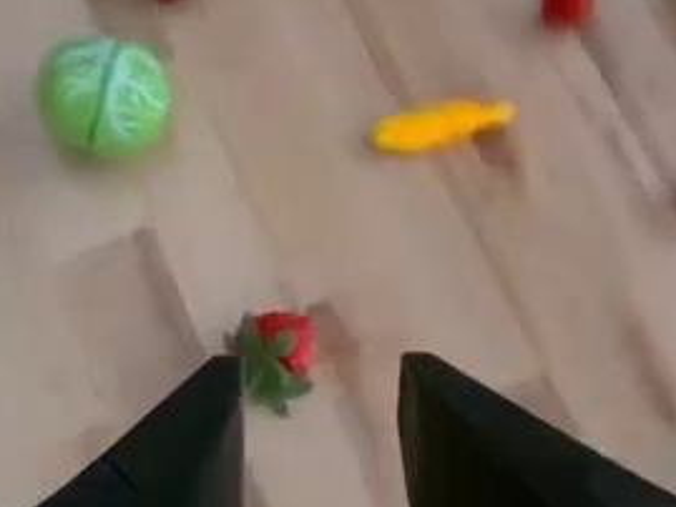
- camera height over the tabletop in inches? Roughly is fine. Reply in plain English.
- It's 13 inches up.
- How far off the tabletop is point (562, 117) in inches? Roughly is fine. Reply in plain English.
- Its height is 0 inches.
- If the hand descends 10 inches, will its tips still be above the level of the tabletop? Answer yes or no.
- No.
